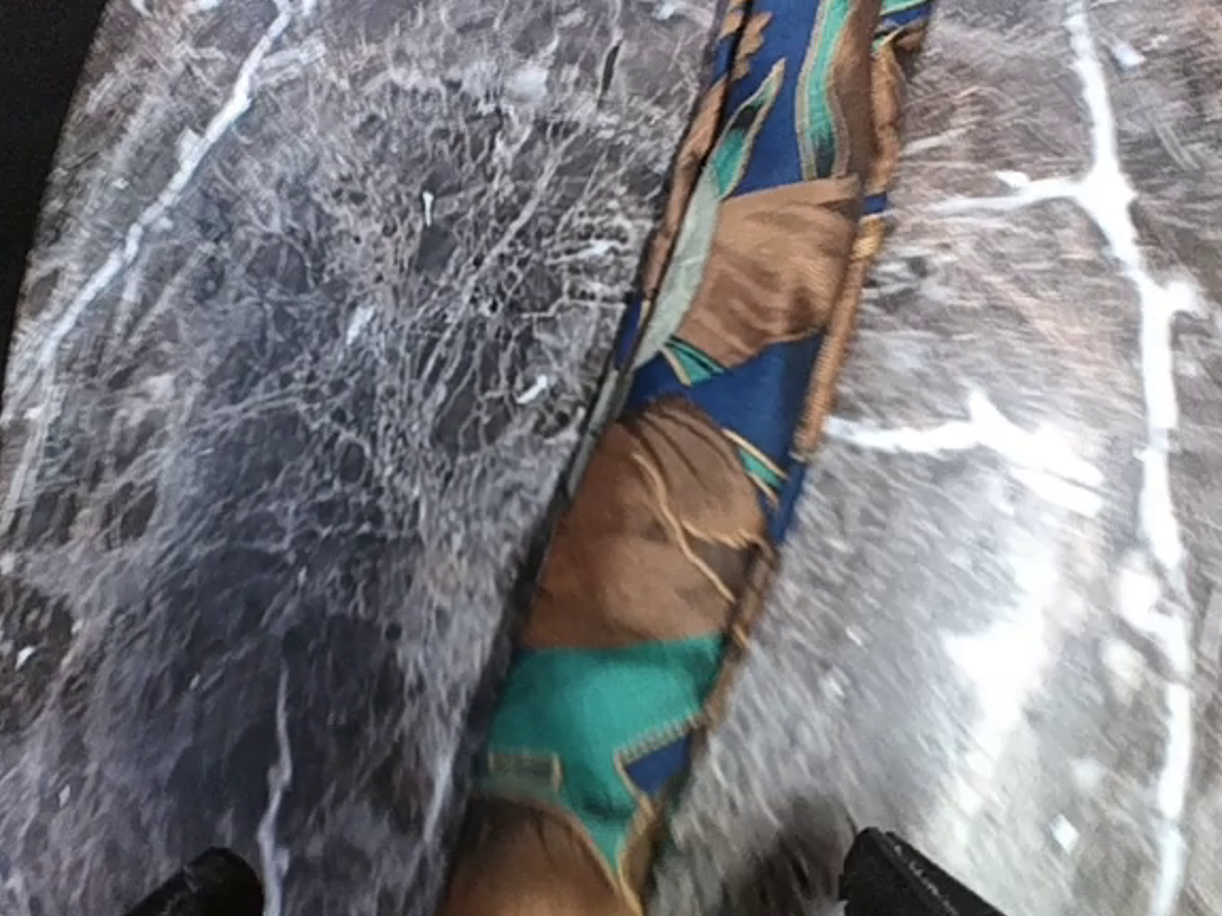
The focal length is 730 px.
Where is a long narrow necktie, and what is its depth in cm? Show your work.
Location: (662, 562)
Opposite edges: (585, 469), (783, 534)
Apparent size = √((783 - 585)² + (534 - 469)²) = 208 px
Physical size ≈ 3.2 cm
Distance from the camera = focal length · physical size / apparent size = 730 · 3.2 / 208 = 11.2 cm
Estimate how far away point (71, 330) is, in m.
0.16
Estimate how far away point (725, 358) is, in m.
0.11
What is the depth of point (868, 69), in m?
0.12
